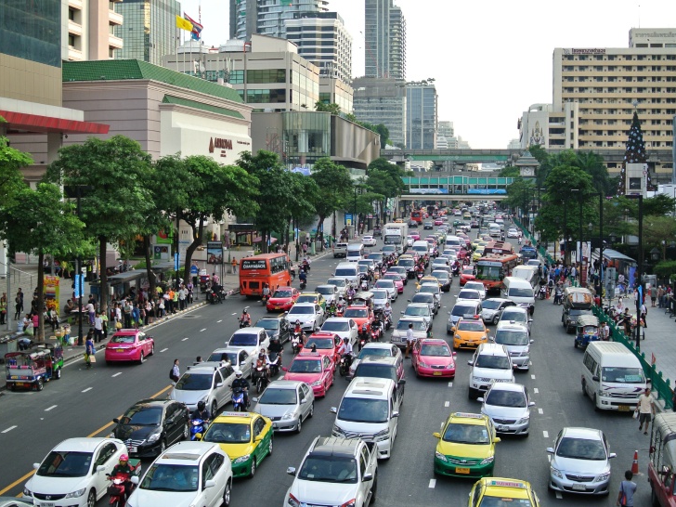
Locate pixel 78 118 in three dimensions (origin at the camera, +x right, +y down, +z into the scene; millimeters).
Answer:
(-16666, -8676, 57512)

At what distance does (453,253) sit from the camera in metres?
77.1

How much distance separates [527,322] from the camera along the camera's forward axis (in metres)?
42.0

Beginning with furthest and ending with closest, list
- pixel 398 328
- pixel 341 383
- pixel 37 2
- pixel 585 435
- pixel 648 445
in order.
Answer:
pixel 37 2, pixel 398 328, pixel 341 383, pixel 648 445, pixel 585 435

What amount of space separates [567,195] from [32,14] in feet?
143

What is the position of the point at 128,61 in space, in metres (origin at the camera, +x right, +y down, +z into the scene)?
(-17.02, -15.59, 72.85)

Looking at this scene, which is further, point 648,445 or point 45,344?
point 45,344

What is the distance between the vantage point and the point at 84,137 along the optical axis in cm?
7157

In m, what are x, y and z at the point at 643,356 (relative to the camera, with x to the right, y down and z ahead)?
(12.16, 4.08, 35.80)

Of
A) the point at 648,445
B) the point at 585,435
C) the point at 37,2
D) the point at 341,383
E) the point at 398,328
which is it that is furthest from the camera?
the point at 37,2

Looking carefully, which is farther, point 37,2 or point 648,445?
point 37,2

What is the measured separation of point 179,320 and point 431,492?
28.4 m

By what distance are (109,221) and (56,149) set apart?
1614 centimetres

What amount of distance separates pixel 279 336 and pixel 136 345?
19.8 ft

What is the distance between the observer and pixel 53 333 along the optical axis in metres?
40.6

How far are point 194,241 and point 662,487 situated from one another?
136 feet

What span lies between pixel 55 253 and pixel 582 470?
22734 millimetres

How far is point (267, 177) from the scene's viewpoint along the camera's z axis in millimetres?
70017

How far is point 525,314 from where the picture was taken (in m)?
41.0

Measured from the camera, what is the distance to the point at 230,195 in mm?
58160

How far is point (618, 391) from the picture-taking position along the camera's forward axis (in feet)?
91.1

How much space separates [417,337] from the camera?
37155 millimetres

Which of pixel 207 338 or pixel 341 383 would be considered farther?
pixel 207 338
